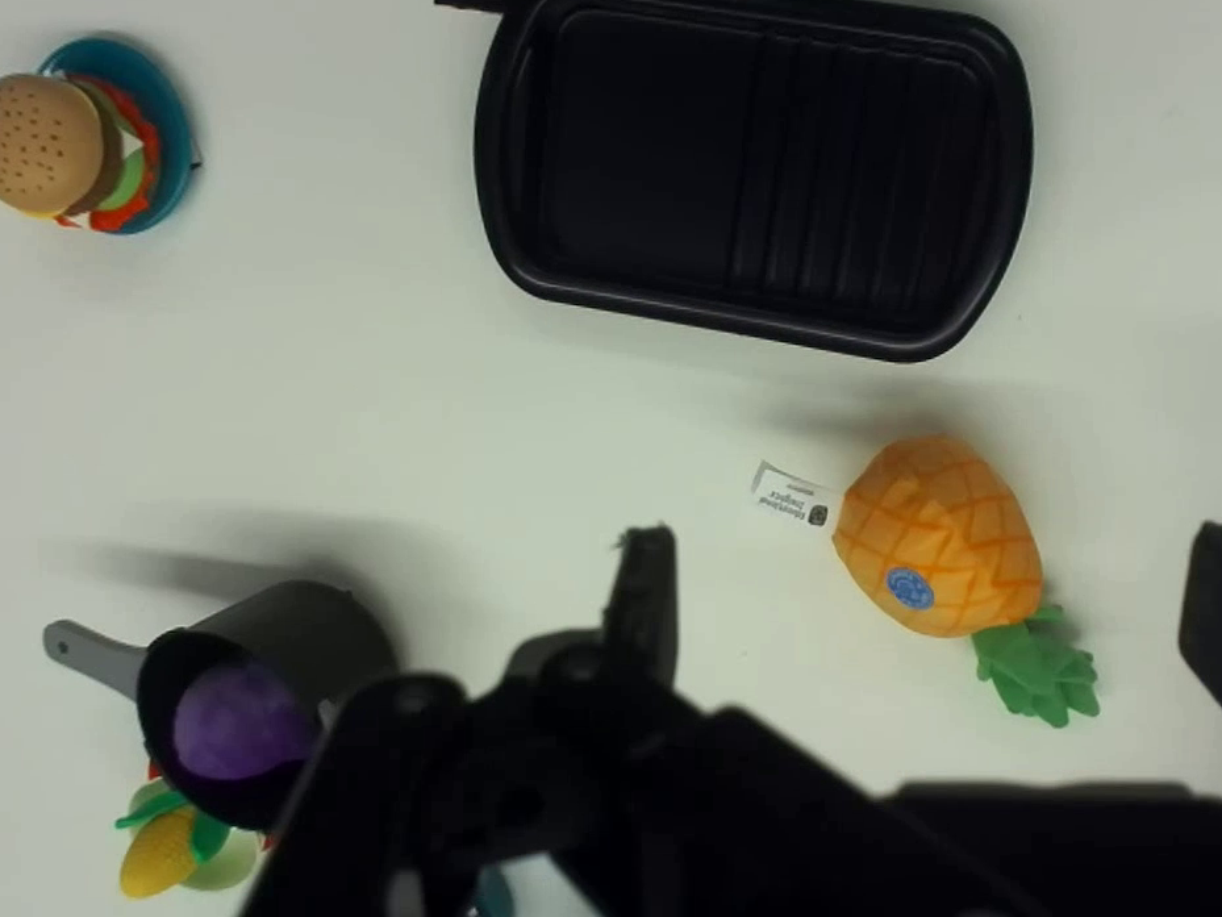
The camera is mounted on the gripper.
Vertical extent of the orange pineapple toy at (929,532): 0.097 m
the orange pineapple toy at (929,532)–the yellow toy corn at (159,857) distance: 0.473 m
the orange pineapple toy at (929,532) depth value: 0.401 m
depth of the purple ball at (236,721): 0.511 m
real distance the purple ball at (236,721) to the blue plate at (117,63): 0.355 m
